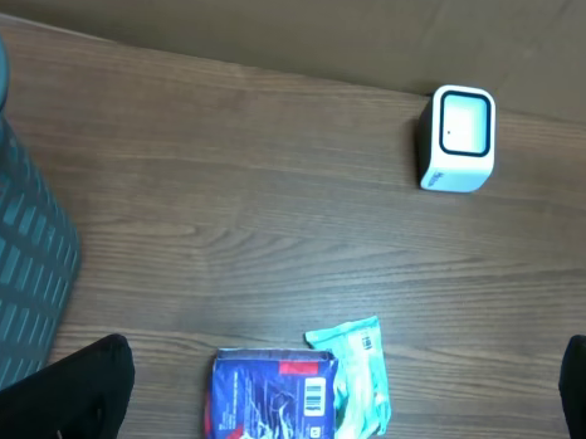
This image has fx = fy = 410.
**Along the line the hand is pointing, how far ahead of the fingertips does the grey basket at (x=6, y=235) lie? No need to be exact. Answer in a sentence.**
The forward offset of the grey basket at (x=6, y=235) from the gripper's fingertips along the approach axis is 0.18 m.

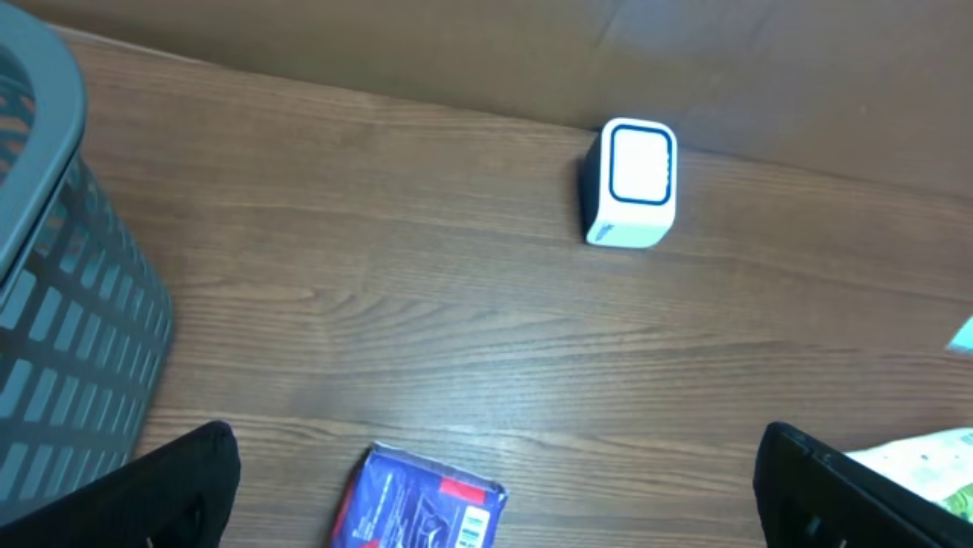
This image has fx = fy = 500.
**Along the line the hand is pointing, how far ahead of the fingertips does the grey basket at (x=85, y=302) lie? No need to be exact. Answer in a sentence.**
The forward offset of the grey basket at (x=85, y=302) from the gripper's fingertips along the approach axis is 0.18 m.

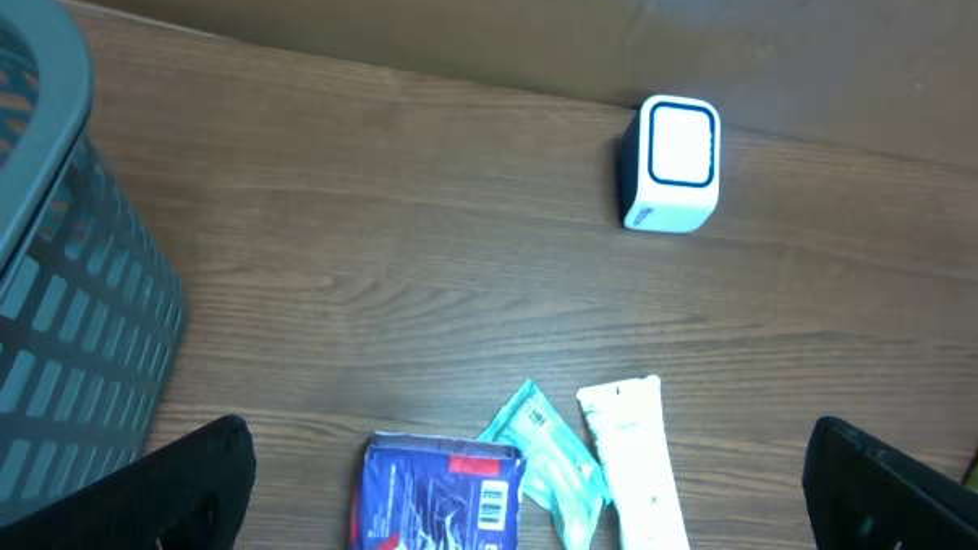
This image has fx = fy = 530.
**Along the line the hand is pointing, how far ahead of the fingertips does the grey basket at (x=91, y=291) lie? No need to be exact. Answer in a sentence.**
The forward offset of the grey basket at (x=91, y=291) from the gripper's fingertips along the approach axis is 0.18 m.

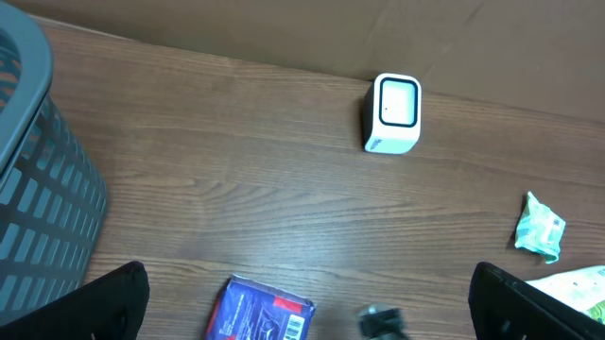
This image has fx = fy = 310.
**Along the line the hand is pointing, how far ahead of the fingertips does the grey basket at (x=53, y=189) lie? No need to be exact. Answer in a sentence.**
The forward offset of the grey basket at (x=53, y=189) from the gripper's fingertips along the approach axis is 0.18 m.

